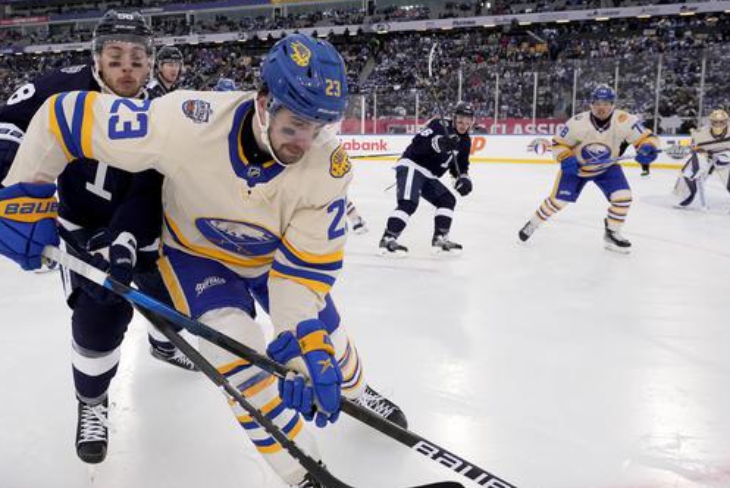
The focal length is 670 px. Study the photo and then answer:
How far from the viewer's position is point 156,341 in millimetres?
2611

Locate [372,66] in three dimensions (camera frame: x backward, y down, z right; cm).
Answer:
(-2552, -669, 26)

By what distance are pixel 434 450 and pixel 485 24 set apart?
25.6m

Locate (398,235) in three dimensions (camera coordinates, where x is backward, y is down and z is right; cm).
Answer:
(-532, -6, 26)

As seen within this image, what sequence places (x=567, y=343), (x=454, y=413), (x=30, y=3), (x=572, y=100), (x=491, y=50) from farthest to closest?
(x=30, y=3), (x=491, y=50), (x=572, y=100), (x=567, y=343), (x=454, y=413)

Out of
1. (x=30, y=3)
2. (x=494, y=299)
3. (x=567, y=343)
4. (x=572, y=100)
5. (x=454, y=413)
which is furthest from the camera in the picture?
(x=30, y=3)

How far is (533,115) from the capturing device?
40.7ft

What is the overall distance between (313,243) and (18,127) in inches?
40.3

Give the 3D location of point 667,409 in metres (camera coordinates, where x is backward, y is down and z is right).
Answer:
(-2.33, 0.56, 1.03)

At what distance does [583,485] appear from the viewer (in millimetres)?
1838

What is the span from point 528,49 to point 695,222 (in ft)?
59.9

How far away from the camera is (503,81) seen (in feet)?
41.4

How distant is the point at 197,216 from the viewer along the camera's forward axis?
1645 mm

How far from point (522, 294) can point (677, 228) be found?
2951mm

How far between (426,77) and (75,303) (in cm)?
2062

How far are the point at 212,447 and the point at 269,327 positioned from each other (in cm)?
124

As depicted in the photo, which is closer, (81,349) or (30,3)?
(81,349)

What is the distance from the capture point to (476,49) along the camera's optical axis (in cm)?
2414

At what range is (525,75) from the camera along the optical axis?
12.5 metres

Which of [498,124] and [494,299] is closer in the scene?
[494,299]

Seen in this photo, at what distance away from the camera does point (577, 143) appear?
5287 millimetres

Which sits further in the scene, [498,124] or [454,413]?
[498,124]

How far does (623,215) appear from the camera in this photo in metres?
5.08
